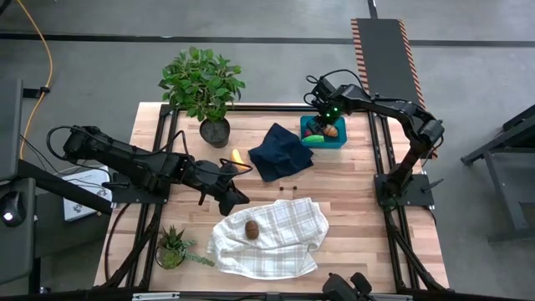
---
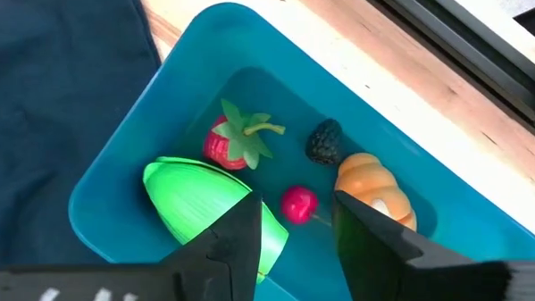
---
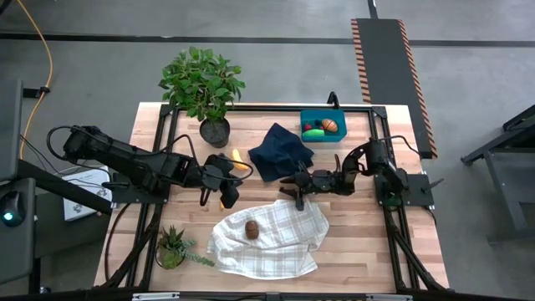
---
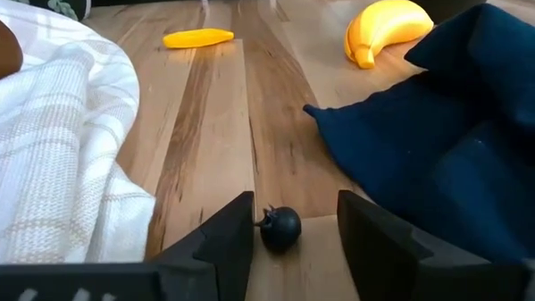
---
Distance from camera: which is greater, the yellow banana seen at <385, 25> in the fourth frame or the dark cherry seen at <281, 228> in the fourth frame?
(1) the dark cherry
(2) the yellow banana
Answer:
(2)
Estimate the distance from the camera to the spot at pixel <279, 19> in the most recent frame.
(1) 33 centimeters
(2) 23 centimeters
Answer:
(1)
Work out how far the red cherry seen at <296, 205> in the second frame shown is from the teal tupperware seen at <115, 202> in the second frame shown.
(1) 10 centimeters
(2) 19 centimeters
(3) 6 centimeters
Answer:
(1)
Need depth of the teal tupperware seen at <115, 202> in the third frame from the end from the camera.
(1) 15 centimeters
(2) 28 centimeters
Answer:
(1)
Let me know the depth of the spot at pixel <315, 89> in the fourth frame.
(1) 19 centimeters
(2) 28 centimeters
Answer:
(1)
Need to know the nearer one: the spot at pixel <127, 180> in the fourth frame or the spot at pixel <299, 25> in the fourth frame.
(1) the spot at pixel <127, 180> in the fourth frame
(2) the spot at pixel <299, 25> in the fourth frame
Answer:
(1)
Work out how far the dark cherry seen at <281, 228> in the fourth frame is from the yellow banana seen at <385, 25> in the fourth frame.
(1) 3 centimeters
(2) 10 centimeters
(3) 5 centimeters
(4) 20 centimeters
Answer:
(4)
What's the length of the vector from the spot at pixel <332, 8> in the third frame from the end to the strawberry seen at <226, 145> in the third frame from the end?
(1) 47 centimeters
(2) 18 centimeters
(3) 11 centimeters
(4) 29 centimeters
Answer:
(3)
